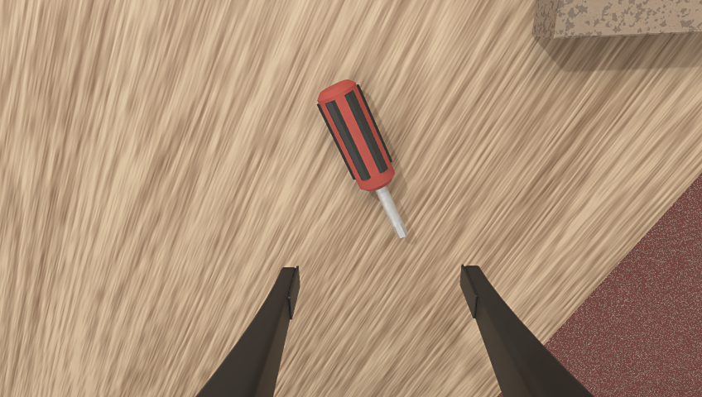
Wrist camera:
Question: Quick one: depth of the screwdriver at x=360, y=143? Use a full sentence.
Answer: The screwdriver at x=360, y=143 has a depth from the camera of 23.8 centimeters.

Question: What depth does the camera see point x=44, y=38 at? Use a full sentence.
Answer: The range from the camera to point x=44, y=38 is 24.0 centimeters.

Question: Of point x=107, y=367 and point x=538, y=256, which sits deeper in the scene? Use a full sentence.
Answer: Looking at point x=107, y=367 and point x=538, y=256, the one further back is point x=107, y=367.

Question: Range to point x=255, y=153? Use a full sentence.
Answer: As far as I can tell, point x=255, y=153 is 26.7 centimeters from the camera.

